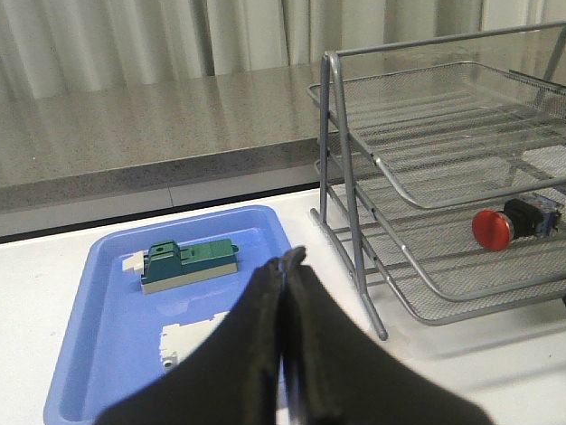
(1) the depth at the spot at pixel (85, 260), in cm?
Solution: Somewhere near 64.8 cm.
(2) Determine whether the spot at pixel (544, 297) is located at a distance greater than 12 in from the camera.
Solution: yes
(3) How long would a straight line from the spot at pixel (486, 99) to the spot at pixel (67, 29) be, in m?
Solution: Around 1.014 m, point to point.
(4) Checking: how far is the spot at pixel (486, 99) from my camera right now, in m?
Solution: Maybe 0.612 m.
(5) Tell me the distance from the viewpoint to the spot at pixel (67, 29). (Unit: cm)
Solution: Close to 111.1 cm.
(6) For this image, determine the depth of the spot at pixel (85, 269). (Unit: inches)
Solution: I'd estimate 22.6 in.
